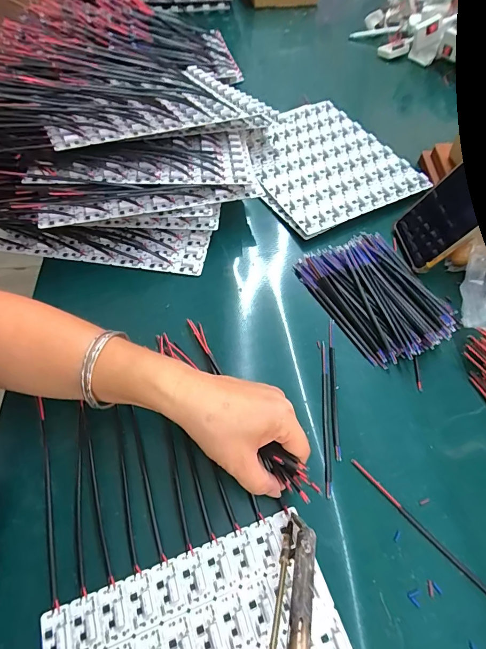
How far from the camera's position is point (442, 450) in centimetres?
32.6

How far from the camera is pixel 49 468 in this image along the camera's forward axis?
0.32m

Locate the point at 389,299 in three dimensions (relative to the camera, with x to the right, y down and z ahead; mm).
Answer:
(154, -27, 386)

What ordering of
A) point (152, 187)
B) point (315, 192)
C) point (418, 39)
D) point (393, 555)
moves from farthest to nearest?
1. point (418, 39)
2. point (315, 192)
3. point (152, 187)
4. point (393, 555)

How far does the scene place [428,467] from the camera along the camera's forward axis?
1.045 ft

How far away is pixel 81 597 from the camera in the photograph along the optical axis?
26.8 cm

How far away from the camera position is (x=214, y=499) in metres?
0.30

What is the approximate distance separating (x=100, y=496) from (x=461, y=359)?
35.9cm

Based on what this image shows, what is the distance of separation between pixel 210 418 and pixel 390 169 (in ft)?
1.40

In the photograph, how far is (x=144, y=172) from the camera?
1.300 feet

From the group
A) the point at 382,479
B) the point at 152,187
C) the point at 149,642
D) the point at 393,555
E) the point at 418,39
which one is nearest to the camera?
the point at 149,642

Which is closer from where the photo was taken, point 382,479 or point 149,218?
point 382,479

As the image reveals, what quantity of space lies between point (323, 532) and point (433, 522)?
0.297ft

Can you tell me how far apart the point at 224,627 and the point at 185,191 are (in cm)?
39.2

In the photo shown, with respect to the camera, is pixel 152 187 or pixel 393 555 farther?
pixel 152 187

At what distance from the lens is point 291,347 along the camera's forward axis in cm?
37.4

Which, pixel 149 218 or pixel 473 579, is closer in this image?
pixel 473 579

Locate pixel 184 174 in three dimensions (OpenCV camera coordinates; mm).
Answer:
(-65, -166, 406)

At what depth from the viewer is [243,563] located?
279mm

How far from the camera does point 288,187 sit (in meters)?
0.48

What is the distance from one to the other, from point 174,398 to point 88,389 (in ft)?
0.23

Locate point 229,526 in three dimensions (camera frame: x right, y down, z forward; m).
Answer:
(-0.010, 0.160, 0.292)

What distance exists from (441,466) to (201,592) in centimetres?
22.1
